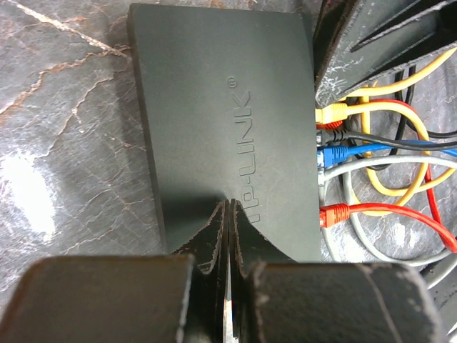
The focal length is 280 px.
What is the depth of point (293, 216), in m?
0.174
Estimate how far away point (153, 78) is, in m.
0.130
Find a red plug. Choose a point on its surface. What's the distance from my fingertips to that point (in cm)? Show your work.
Where the fingertips would meet: at (229, 207), depth ≈ 14.9 cm
Red plug: at (335, 214), depth ≈ 19.7 cm
Ahead = object depth − fingertip depth = 19.7 − 14.9 = 4.8 cm
Right of the fingertips ≈ 7.5 cm
Down from the fingertips ≈ 1.1 cm
Straight-line distance = √(ahead² + right² + down²) = √(4.8² + 7.5² + 1.1²) = 9.0 cm
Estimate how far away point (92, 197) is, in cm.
14.7
